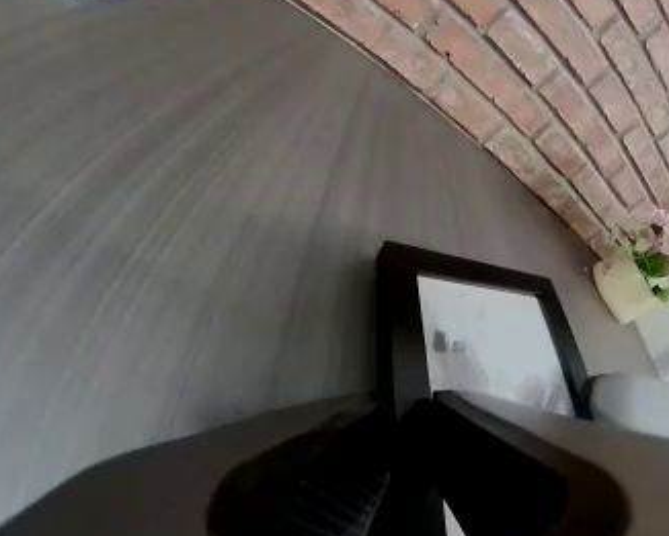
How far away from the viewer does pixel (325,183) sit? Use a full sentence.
Pixel (325,183) has a depth from the camera of 16.9 cm.
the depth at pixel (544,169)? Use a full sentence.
Measured from the camera, pixel (544,169) is 43.3 cm away.
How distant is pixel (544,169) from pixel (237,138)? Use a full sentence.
The distance from pixel (237,138) to pixel (544,169) is 50.7 cm.
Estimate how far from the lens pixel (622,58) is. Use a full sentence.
The depth of pixel (622,58) is 26.3 cm.
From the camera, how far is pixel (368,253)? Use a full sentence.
The camera is separated from pixel (368,253) by 15.7 cm.
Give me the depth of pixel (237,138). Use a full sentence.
In camera coordinates, pixel (237,138) has a depth of 15.1 cm.
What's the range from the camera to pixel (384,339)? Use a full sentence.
Pixel (384,339) lies at roughly 12.9 cm from the camera.
